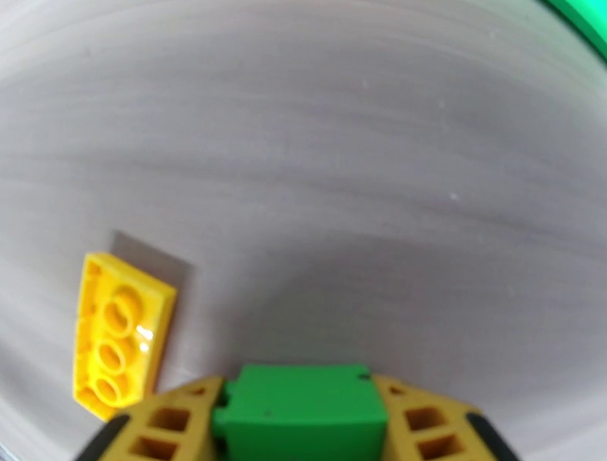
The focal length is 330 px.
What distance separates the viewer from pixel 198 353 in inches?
3.76

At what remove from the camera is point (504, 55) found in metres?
0.084

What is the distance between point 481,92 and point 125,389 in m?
0.158

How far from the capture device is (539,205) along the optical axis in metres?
0.086

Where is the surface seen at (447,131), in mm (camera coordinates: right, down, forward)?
(44, -31, 88)

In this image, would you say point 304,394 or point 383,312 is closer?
point 304,394

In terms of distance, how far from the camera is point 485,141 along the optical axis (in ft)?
0.285

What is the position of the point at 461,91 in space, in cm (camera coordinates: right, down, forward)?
(5.1, -4.5, 8.7)

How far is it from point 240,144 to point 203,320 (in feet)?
0.181

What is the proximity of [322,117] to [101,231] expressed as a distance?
0.084 meters

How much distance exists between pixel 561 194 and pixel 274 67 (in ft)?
0.358

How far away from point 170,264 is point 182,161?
0.032m

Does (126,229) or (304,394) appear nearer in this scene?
(304,394)

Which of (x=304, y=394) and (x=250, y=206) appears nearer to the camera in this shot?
(x=304, y=394)

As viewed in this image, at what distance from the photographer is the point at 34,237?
0.099 m

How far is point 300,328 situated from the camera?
9.3 cm

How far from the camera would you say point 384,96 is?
3.48 inches

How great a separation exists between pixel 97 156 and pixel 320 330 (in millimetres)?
97

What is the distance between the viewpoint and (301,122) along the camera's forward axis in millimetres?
90

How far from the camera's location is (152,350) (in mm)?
85

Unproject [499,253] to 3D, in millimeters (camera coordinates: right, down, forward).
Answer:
(63, 7, 88)
